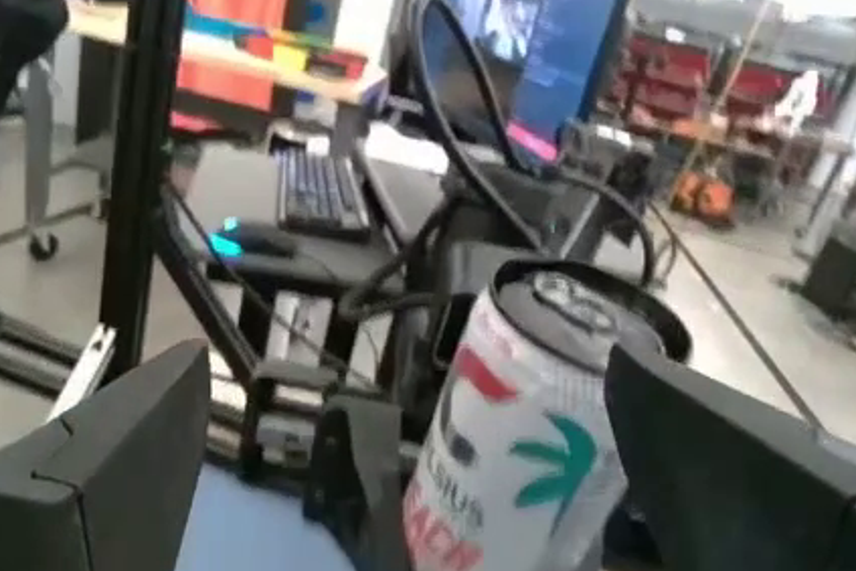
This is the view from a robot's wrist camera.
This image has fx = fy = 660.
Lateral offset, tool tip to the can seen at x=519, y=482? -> Right by 2.8 cm
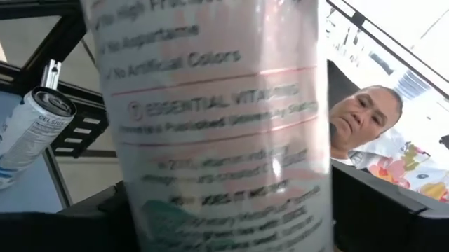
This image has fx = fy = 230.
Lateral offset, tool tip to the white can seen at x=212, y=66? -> Left by 1.3 cm
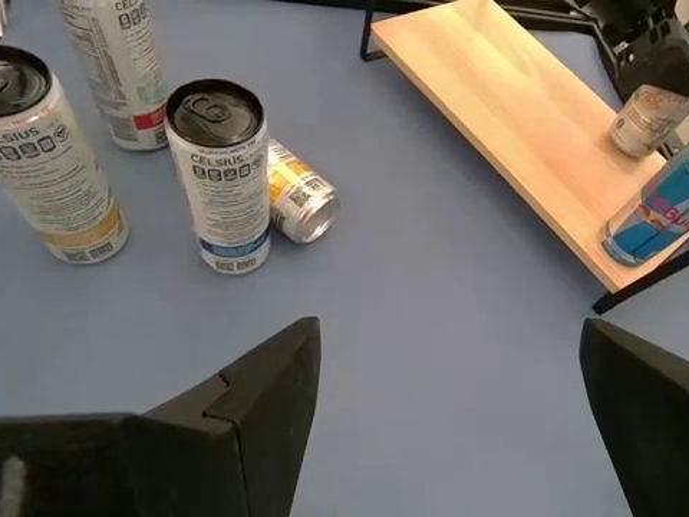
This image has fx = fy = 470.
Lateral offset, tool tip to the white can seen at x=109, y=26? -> Left by 22.0 cm
